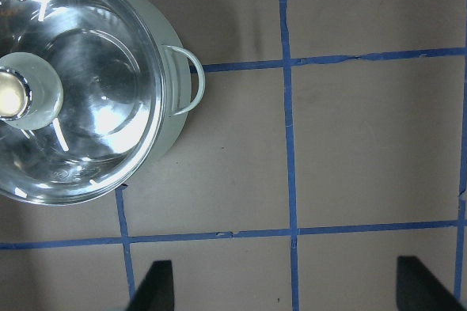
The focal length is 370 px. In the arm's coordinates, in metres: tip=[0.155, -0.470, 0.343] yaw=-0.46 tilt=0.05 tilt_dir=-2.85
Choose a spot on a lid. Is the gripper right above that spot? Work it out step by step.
Lid: pixel (74, 35)
Going straight down, the gripper lands at: (273, 144)
Offset right in the image ≈ -0.226 m
Offset up in the image ≈ 0.143 m
Image right, in the arm's axes = (cos(yaw), sin(yaw)) = (cos(-0.46), sin(-0.46)) = (0.896, -0.444)
Image up, in the arm's axes = (-sin(yaw), cos(yaw)) = (0.444, 0.896)
Move = offset right × image right + offset up × image up = -0.226 × (0.896, -0.444) + 0.143 × (0.444, 0.896) = (-0.139, 0.228) m
New position = tip + move = (0.155, -0.470) + (-0.139, 0.228) = (0.016, -0.242) m
Length of the move = √((-0.139)² + 0.228²) = 0.267 m
Lined up (within 0.02 m)? 0.267 ≥ 0.02, so no
